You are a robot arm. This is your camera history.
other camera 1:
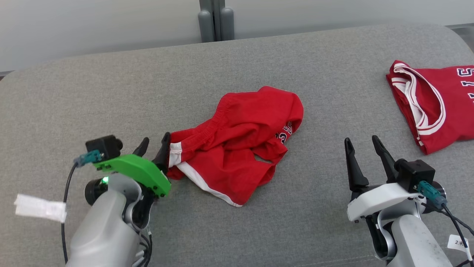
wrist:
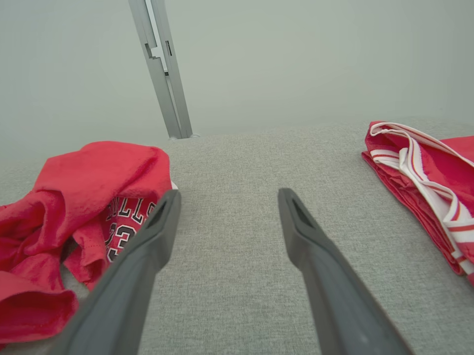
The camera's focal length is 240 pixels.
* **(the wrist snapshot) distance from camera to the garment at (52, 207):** 7.4 inches.
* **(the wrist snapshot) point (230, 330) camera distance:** 6.6 inches.
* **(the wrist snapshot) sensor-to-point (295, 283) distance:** 7.5 inches.
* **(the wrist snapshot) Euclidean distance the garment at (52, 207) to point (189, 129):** 23.2 inches.
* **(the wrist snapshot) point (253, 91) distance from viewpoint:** 27.0 inches.
